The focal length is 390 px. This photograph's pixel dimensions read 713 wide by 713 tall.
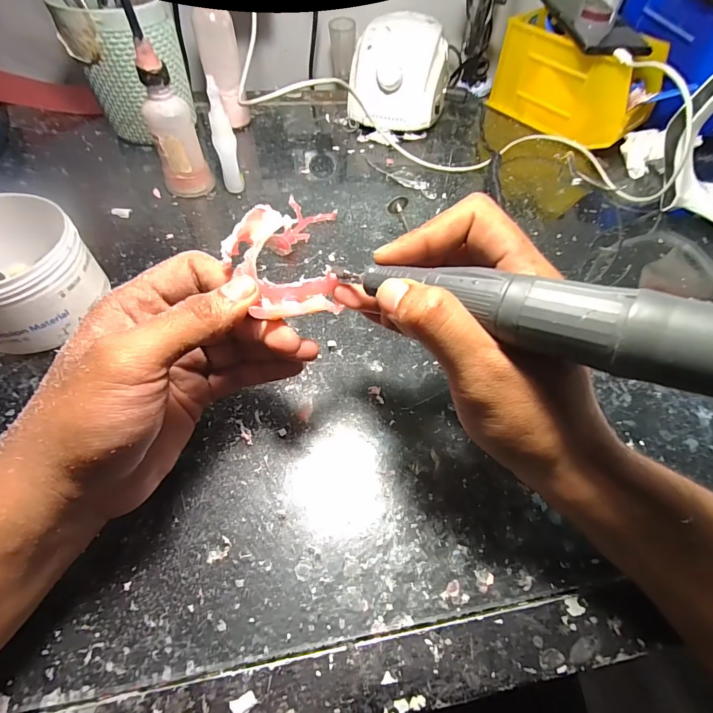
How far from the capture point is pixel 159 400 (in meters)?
0.166

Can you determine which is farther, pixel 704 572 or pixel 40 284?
pixel 40 284

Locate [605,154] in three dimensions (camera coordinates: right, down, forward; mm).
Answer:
(292, -233, 455)

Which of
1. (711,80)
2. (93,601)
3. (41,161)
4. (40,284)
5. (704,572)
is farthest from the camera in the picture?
(41,161)

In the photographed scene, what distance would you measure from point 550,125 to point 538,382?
0.464m

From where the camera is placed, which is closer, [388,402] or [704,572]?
[704,572]

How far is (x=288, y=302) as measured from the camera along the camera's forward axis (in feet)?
0.652

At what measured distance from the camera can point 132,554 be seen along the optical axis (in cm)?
20.6

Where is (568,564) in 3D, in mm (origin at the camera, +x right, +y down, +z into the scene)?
(120, 119, 207)

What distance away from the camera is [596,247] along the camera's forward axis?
14.31 inches

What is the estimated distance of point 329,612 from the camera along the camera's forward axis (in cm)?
19.1

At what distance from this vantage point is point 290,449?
242 millimetres

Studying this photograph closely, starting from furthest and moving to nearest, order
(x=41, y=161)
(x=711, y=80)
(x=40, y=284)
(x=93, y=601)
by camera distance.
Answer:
1. (x=41, y=161)
2. (x=711, y=80)
3. (x=40, y=284)
4. (x=93, y=601)

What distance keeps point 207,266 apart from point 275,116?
368 millimetres

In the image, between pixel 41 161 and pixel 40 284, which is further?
pixel 41 161

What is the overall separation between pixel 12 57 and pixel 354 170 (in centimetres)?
42.3

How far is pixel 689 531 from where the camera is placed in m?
0.147

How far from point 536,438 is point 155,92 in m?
0.376

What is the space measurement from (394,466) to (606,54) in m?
0.466

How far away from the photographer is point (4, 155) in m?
0.413

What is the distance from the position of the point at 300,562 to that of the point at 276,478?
0.163ft

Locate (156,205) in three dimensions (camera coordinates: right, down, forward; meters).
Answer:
(-0.181, -0.136, 0.377)

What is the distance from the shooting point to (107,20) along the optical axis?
34.7 centimetres
